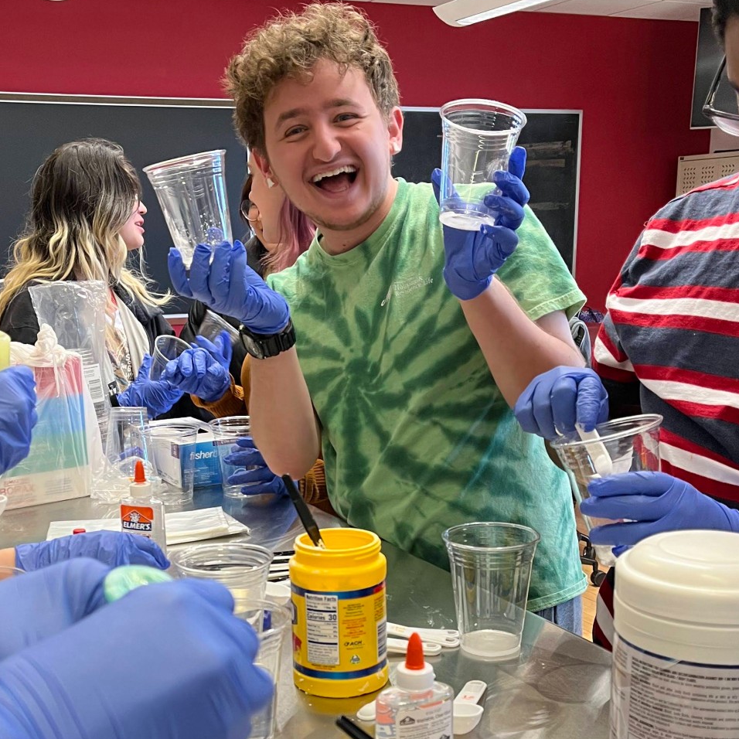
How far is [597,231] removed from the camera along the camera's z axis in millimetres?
8522

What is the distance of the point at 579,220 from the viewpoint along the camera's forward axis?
8.43m

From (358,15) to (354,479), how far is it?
96 cm

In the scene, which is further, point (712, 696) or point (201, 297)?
point (201, 297)

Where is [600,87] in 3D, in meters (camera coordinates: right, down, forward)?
(2.01, -2.46, 8.30)

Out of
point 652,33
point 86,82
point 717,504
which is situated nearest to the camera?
point 717,504

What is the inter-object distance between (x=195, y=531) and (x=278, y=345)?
0.43m

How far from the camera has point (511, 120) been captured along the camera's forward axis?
1.57 meters

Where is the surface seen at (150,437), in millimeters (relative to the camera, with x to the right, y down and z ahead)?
(-586, 181, 2427)

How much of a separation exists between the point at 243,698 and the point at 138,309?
3.51 meters

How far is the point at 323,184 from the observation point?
189 centimetres

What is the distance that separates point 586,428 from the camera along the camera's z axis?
51.5 inches

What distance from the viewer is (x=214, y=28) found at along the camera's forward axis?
6688 millimetres

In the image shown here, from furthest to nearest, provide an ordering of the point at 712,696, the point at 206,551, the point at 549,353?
the point at 549,353 > the point at 206,551 > the point at 712,696

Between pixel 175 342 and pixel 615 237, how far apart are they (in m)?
6.55

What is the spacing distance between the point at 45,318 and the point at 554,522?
1.62m

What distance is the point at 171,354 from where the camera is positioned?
285cm

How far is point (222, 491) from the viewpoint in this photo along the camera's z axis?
2260 mm

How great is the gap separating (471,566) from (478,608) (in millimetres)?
65

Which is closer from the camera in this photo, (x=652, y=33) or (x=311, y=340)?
(x=311, y=340)

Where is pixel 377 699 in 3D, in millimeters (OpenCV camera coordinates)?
(9, 365, 1010)

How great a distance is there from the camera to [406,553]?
1.77 m

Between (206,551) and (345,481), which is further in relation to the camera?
(345,481)
